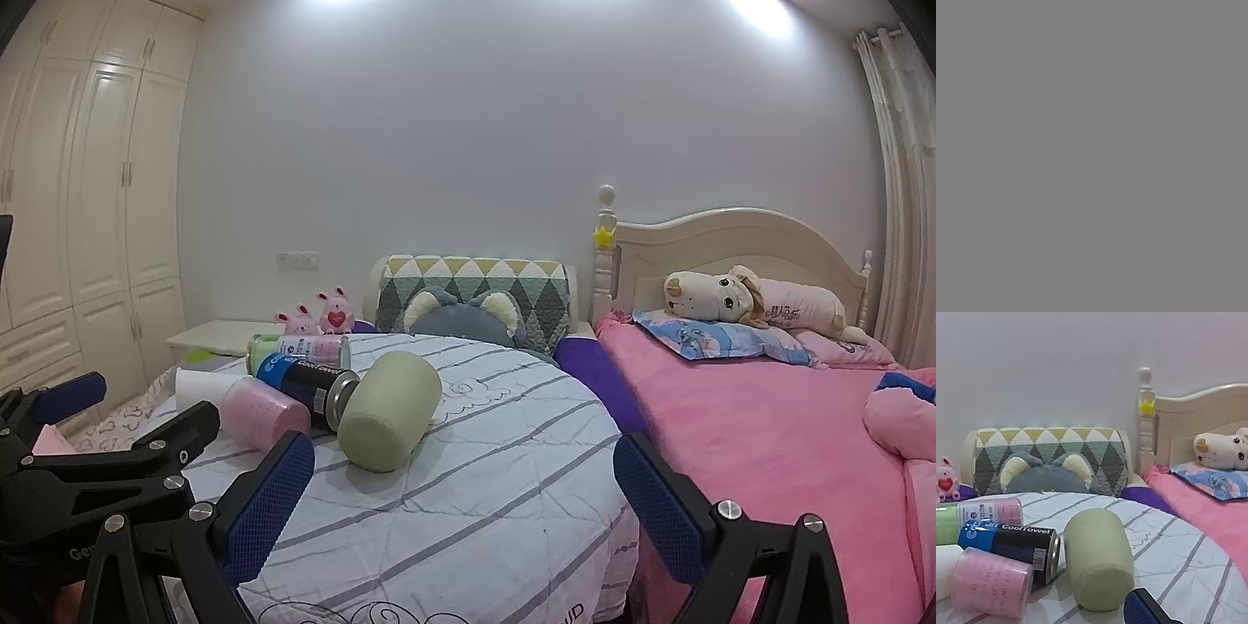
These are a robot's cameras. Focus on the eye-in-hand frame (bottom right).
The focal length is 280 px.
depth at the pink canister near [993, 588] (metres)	0.221
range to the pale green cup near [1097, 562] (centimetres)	25.5
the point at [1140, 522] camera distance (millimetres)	484
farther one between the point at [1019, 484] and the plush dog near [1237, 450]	plush dog near [1237, 450]
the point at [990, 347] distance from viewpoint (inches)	48.1
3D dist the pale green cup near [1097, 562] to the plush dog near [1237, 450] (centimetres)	124.1
